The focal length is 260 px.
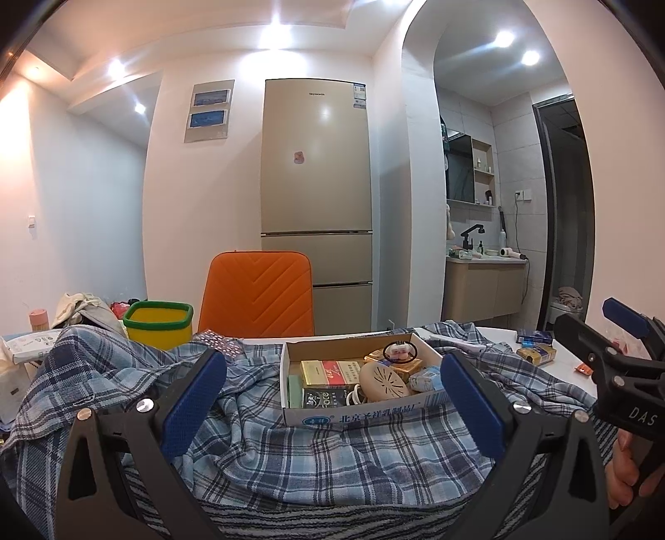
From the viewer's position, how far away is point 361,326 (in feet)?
4.161

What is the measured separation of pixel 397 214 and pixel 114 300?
3.175 metres

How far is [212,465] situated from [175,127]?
1984mm

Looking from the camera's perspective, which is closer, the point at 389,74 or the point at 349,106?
the point at 349,106

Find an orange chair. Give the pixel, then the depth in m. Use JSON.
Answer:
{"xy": [258, 291], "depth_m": 0.736}

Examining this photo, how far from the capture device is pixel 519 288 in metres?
1.554

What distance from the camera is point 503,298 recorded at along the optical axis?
5.032 feet

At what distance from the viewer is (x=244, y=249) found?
1.590 metres

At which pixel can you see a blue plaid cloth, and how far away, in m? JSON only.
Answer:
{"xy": [291, 453], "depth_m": 0.222}

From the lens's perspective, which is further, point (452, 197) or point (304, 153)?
point (452, 197)

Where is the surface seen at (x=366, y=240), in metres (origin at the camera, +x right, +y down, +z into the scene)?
(0.166, -0.176, 1.206)

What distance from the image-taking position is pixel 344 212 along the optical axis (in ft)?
3.821

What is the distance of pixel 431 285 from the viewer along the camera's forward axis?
4.577 ft

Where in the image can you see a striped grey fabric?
[333,519]

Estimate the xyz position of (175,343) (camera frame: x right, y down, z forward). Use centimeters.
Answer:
(-27.2, 11.6, 37.5)

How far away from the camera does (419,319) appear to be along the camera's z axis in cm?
142.1

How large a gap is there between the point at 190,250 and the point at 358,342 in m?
1.490

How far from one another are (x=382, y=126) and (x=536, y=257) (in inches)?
61.95

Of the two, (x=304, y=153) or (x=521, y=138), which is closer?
(x=304, y=153)

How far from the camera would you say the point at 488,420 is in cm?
6.2
